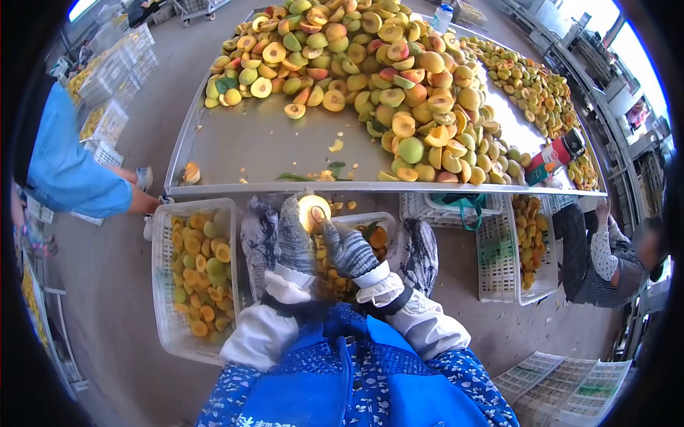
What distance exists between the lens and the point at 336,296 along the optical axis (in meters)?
0.63

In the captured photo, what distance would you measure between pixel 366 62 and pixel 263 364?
72.8 cm

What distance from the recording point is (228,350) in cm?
24.6

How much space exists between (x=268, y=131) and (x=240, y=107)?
0.17m

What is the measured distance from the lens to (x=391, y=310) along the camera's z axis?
1.071 ft

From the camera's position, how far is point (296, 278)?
0.33 m

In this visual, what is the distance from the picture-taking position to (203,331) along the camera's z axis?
0.61 m

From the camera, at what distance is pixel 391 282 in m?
0.32

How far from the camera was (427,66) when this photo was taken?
44.9cm

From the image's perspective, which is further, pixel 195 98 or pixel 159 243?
pixel 159 243

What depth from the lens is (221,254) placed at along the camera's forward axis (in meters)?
0.58

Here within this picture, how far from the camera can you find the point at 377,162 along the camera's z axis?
1.845ft

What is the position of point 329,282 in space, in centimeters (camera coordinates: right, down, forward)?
(-5.0, 24.0, 64.4)

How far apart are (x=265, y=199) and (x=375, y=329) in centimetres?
47.7

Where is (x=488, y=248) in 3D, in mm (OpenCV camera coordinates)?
(683, 207, 870)

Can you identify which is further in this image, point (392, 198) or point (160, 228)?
point (392, 198)

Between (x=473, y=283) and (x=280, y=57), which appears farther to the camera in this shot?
(x=473, y=283)

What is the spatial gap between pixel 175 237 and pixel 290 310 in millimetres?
649

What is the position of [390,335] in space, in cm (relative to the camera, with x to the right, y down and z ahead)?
(6.6, 19.3, 27.9)

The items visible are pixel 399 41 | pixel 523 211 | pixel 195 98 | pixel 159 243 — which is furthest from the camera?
pixel 523 211

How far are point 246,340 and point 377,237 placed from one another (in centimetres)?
49.1

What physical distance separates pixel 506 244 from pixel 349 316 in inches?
30.32

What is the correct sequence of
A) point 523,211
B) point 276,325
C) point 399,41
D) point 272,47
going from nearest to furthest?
point 276,325 → point 399,41 → point 272,47 → point 523,211
